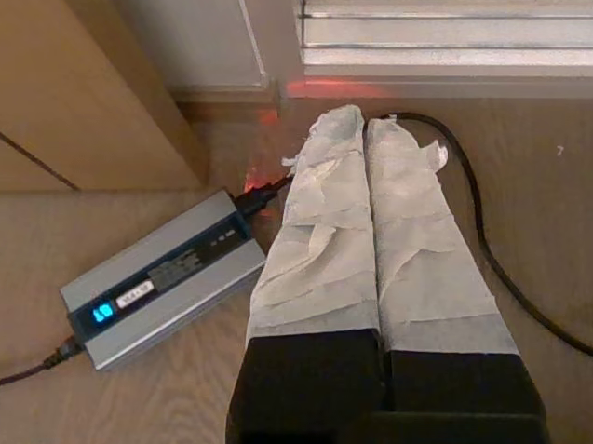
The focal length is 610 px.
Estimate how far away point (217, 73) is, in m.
0.711
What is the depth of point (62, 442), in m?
0.669
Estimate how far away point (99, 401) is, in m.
0.684
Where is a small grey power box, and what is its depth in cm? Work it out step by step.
Position in the image: (147, 290)
Endpoints: (76, 335), (250, 229)
Apparent size = √((250 - 76)² + (335 - 229)²) = 204 px
Real size ≈ 22.1 cm
Distance = focal length · real size / apparent size = 610 · 22.1 / 204 = 66.1 cm
